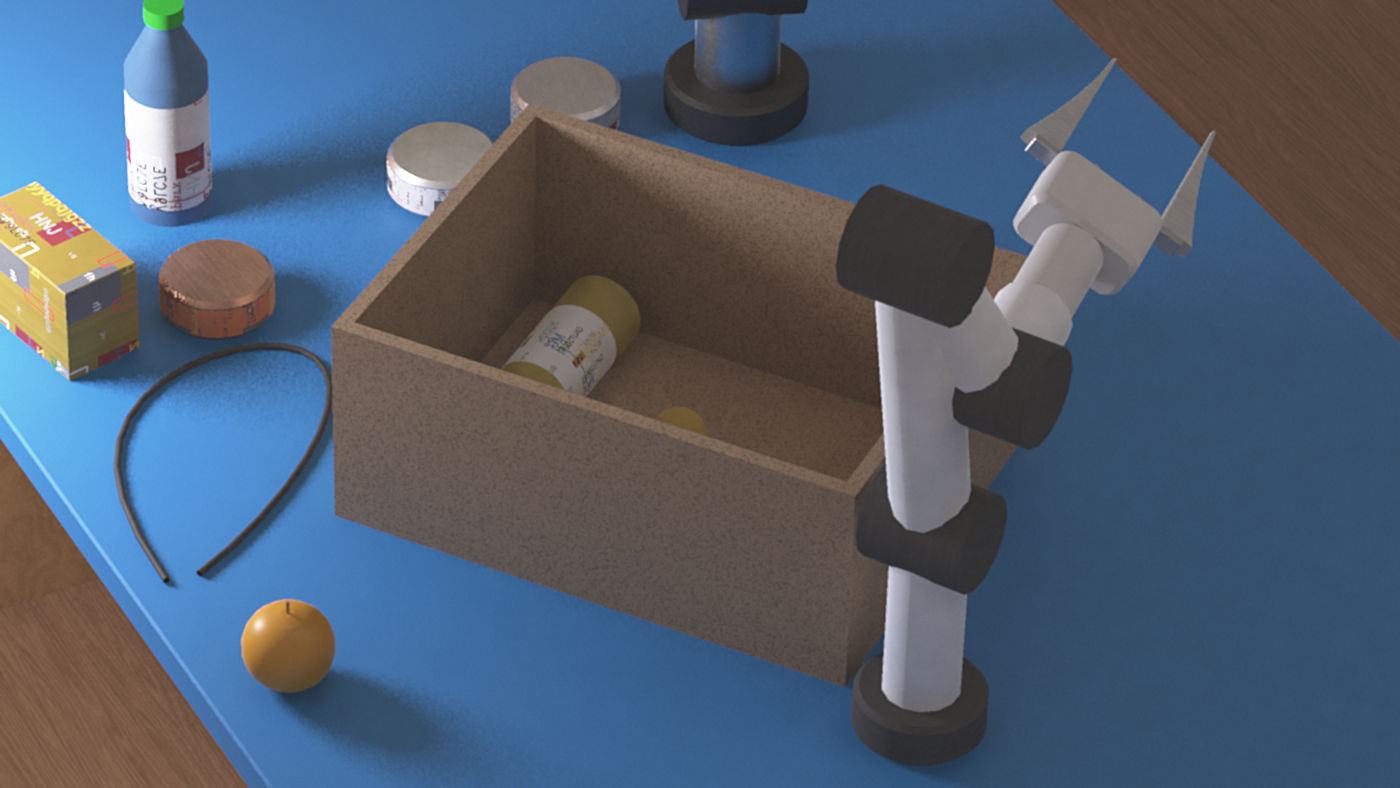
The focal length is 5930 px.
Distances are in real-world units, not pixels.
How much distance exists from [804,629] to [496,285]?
423mm

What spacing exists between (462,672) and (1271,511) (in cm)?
60.4

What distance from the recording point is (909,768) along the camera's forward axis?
4023mm

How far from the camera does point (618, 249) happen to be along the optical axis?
4.352 m

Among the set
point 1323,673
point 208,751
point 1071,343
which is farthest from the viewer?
point 208,751

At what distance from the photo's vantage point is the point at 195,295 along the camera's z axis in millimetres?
4357

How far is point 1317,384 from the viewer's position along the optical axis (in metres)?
4.364

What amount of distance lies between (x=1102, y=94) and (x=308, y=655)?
0.940 meters

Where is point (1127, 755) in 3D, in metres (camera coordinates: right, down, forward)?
(0.291, 0.246, 4.038)

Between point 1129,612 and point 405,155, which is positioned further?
point 405,155

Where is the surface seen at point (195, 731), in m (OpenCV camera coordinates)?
(-0.435, 0.291, 5.110)

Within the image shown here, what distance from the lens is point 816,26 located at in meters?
4.709

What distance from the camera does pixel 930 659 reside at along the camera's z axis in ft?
13.081

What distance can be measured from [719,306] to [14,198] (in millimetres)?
526

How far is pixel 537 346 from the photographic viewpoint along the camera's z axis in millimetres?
4275

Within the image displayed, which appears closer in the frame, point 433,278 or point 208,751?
point 433,278

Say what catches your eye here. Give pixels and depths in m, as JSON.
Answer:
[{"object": "can", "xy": [569, 90], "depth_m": 4.572}]

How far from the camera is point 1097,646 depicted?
4127mm
